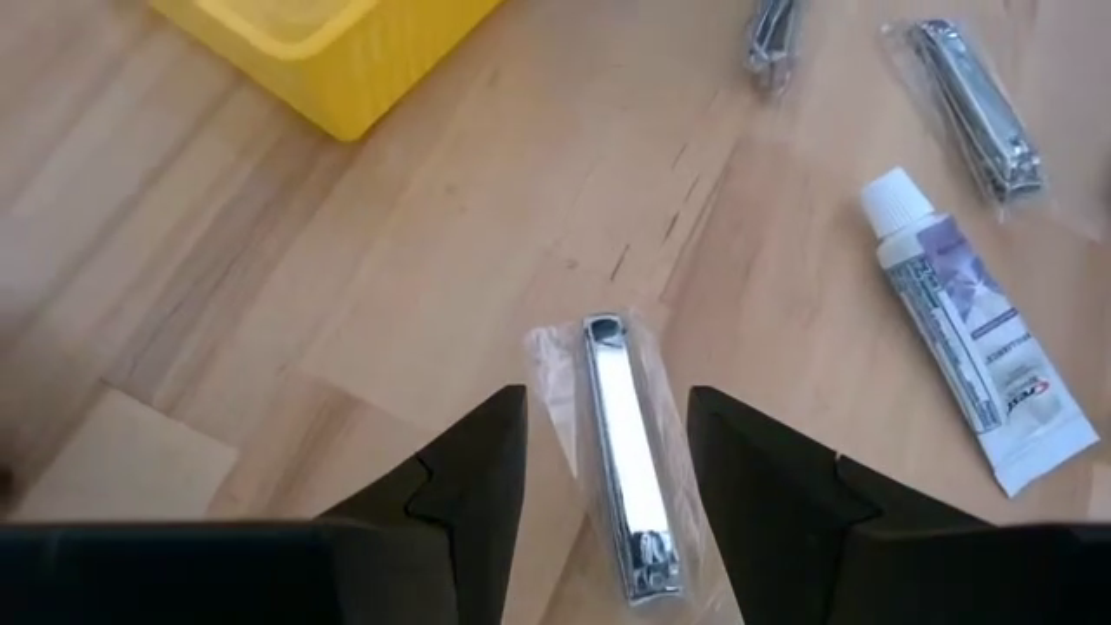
<question>Would shifting the tube a little to the right in the picture bring it closer to the nail clipper there?</question>
<answer>no</answer>
<question>Which direction should the nail clipper be nudged, left or right, to bring it sideways toward the tube in the picture?</question>
<answer>right</answer>
<question>A graduated filter darkens the photo progressively toward its bottom edge. Which of the tube or the nail clipper gets darkened more?</question>
<answer>the nail clipper</answer>
